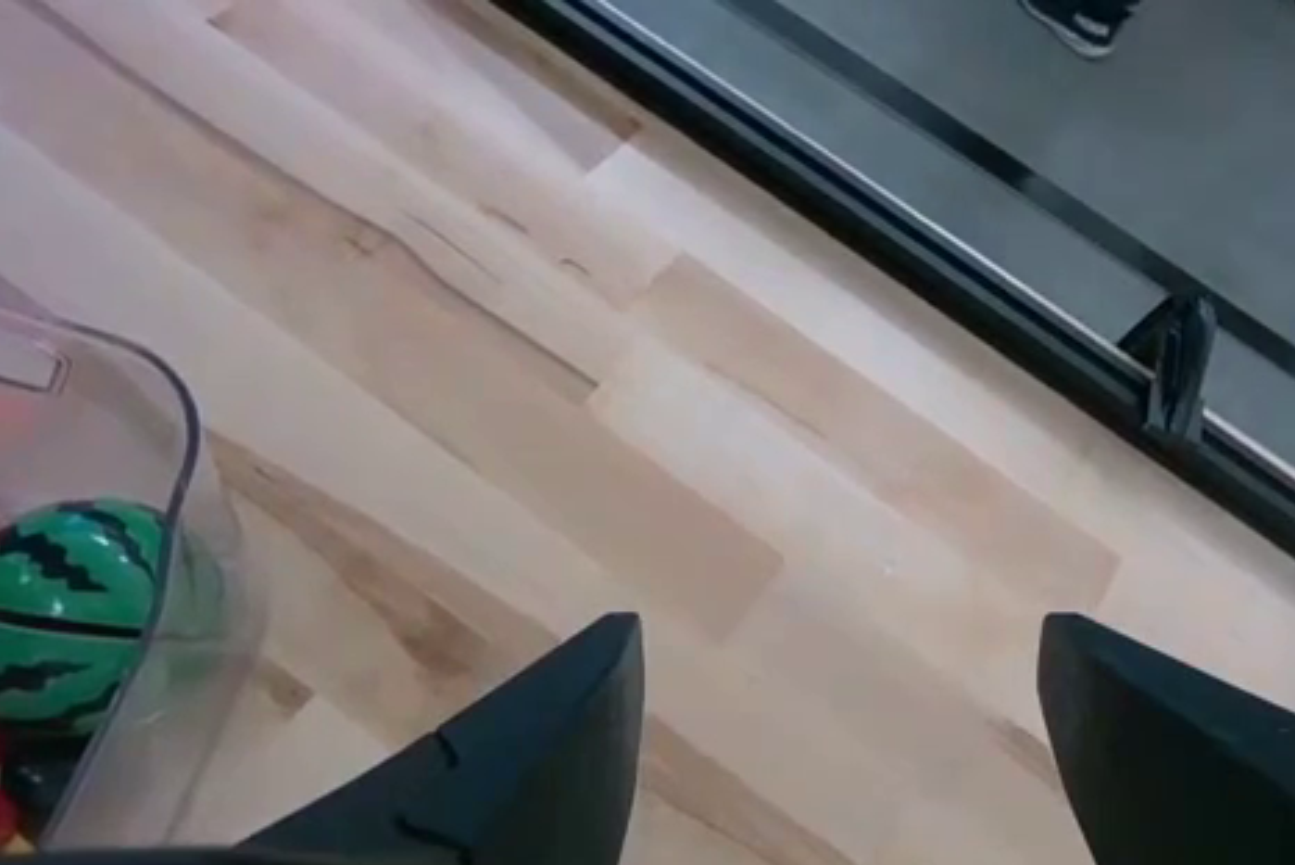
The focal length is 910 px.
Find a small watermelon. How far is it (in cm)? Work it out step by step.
Position in the image: (56, 588)
Edges: (19, 720), (76, 502)
Apparent size = sqrt((76 - 19)**2 + (720 - 502)**2) = 225 px
Real size ~ 5.5 cm
Distance from the camera = focal length * real size / apparent size = 910 * 5.5 / 225 = 22.2 cm
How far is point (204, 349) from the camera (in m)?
0.32
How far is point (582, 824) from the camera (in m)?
0.08
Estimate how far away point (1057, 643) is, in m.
0.10
